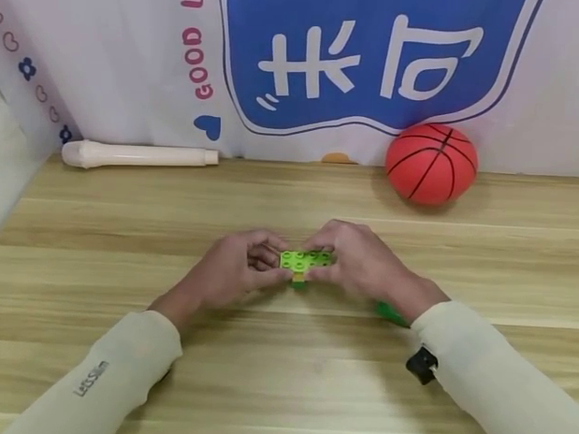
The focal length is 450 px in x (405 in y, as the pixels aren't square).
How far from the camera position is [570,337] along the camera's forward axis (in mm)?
553

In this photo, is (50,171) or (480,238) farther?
(50,171)

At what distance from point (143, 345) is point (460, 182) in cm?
45.2

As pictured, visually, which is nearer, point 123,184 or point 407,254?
point 407,254

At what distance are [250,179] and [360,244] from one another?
29.6cm

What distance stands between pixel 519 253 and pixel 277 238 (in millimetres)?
341

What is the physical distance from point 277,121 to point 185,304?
32.9 cm

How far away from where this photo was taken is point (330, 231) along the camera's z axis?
510 mm

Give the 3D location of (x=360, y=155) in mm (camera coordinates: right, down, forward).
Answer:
(117, -113, 730)

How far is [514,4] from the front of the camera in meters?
0.502

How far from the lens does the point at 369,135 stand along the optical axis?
2.253 ft

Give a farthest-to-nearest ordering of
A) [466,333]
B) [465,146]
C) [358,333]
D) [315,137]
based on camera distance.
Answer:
[315,137], [465,146], [358,333], [466,333]

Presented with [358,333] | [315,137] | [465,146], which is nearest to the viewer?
[358,333]

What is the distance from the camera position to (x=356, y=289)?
47.2cm

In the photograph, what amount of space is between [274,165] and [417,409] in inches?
17.45

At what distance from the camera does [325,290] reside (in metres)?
0.588

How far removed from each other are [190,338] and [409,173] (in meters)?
0.368

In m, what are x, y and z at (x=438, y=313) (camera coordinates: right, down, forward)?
(0.140, 0.101, 0.422)

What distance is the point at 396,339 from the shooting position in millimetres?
551

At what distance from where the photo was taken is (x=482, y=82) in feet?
1.957

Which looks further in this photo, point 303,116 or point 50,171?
point 50,171

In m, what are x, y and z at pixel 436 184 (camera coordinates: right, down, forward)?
(0.200, -0.049, 0.604)

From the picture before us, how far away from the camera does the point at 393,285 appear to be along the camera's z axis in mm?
448
